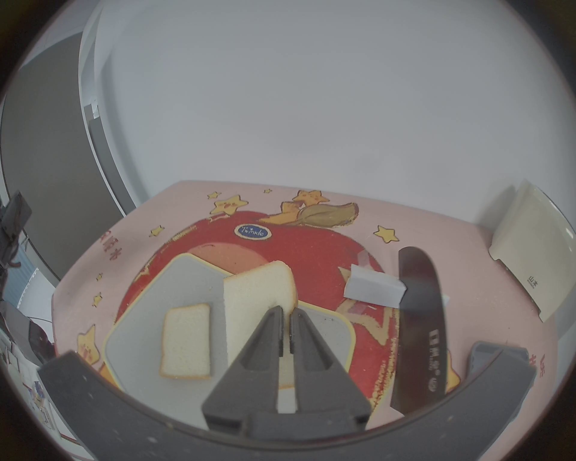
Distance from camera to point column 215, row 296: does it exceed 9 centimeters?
yes
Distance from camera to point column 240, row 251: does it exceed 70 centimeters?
no
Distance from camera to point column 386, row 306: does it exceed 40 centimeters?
no
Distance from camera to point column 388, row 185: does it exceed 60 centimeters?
no
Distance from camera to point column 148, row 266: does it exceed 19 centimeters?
yes
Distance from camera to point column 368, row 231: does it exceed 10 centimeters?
yes
